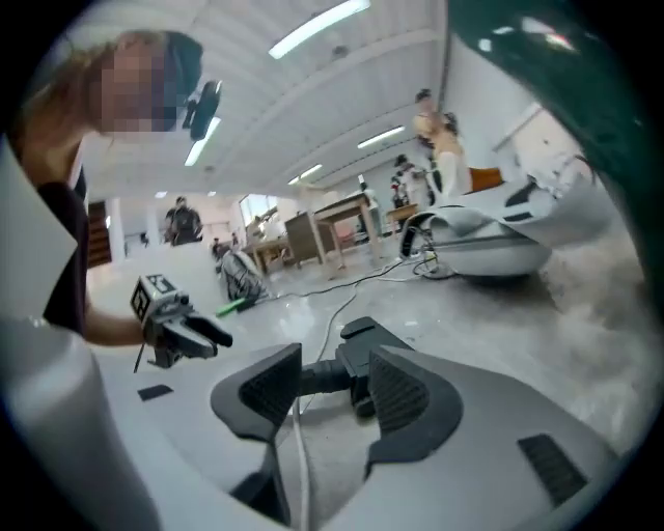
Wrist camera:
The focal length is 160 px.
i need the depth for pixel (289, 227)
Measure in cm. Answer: It's roughly 224.8 centimetres from the lens.
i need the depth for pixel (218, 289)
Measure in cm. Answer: Estimated at 117.3 centimetres.
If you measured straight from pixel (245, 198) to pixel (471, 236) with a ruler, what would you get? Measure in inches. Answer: About 269.3 inches apart.
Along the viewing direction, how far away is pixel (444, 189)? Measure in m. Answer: Pixel (444, 189) sits about 1.400 metres away.
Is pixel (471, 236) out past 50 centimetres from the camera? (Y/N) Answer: N
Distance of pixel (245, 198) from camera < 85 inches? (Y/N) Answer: N
